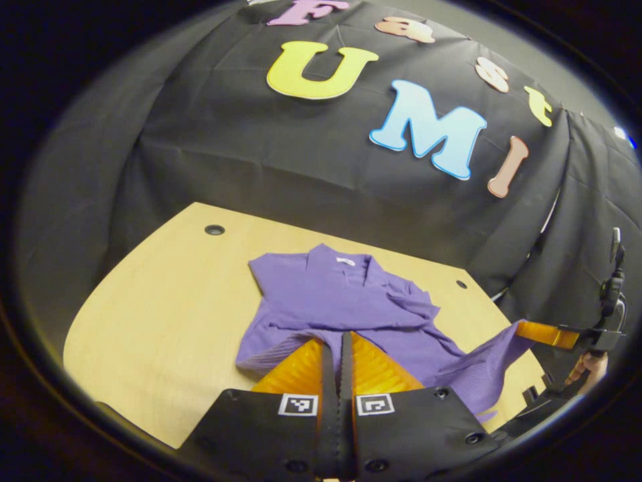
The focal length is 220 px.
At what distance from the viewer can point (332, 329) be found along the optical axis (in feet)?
1.156

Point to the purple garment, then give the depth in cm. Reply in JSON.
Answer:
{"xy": [337, 308], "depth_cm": 39.7}

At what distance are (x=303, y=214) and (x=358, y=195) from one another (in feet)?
0.676

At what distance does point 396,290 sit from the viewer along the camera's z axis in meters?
0.525

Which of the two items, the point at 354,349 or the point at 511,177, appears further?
the point at 511,177

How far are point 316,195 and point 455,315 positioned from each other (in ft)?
2.042

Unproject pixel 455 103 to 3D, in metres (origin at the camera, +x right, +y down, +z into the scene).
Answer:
(0.464, -0.571, 0.497)

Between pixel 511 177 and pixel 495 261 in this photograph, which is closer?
pixel 511 177

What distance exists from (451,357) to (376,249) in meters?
0.502

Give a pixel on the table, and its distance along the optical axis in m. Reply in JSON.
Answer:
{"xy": [163, 308], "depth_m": 0.294}

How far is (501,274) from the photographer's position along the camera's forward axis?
2.502ft

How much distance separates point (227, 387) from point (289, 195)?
2.148 ft

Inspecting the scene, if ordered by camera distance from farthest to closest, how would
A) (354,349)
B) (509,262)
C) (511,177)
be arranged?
(509,262) > (511,177) > (354,349)

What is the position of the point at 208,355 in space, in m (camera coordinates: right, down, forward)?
(-0.179, 0.198, 0.253)

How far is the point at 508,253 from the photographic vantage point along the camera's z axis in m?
0.714

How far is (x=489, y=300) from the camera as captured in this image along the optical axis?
0.622 m

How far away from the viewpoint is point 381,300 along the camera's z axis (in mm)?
451

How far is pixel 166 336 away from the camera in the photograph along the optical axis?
9.78 inches

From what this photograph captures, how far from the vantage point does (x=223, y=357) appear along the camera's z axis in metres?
0.260
